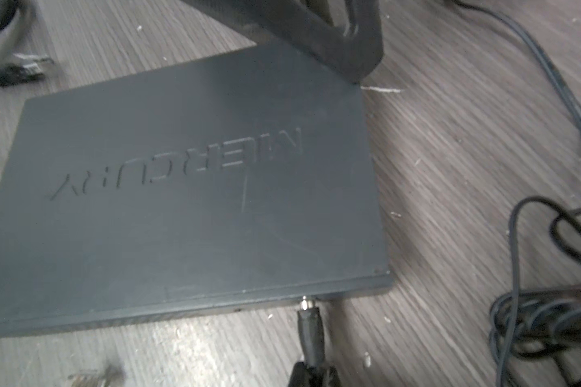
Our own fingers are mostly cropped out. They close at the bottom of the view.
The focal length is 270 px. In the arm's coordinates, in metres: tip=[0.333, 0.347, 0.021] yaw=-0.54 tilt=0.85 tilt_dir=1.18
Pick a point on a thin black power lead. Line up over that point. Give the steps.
Thin black power lead: at (547, 321)
Where the gripper would land: (326, 378)
Gap right in the picture ≈ 0.073 m
Gap up in the picture ≈ 0.017 m
Picture right, in the arm's axes = (cos(yaw), sin(yaw)) = (cos(-0.54), sin(-0.54)) = (0.858, -0.514)
Picture up, in the arm's axes = (-sin(yaw), cos(yaw)) = (0.514, 0.858)
Move = gap right · picture right + gap up · picture up = 0.073 · (0.858, -0.514) + 0.017 · (0.514, 0.858) = (0.071, -0.023) m
Target = tip + move = (0.333, 0.347) + (0.071, -0.023) = (0.404, 0.324) m
Distance to move = √(0.071² + (-0.023)²) = 0.075 m
Lined up before moving (within 0.02 m)? 0.075 ≥ 0.02, so no
